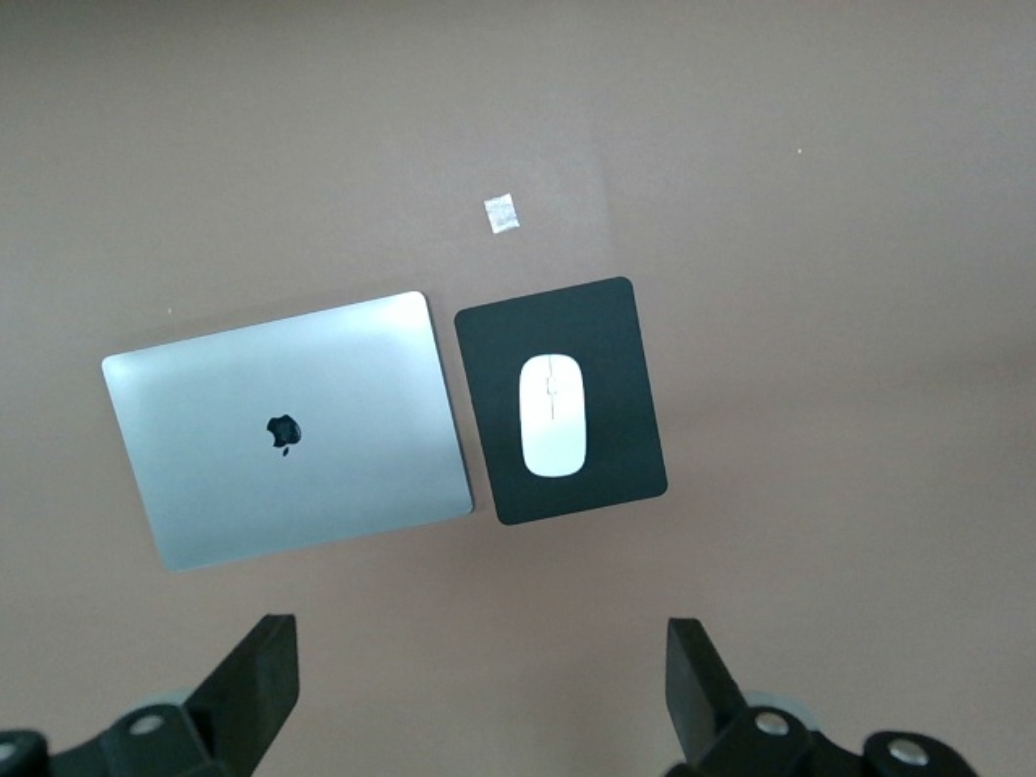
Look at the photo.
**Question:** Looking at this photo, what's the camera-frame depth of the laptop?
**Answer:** 22.7 inches.

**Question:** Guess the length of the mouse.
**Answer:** 4.4 inches.

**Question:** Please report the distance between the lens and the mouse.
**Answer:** 22.3 inches.

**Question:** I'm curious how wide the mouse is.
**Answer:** 2.3 inches.

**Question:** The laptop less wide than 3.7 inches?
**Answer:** Nope.

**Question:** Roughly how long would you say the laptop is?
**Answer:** 12.0 inches.

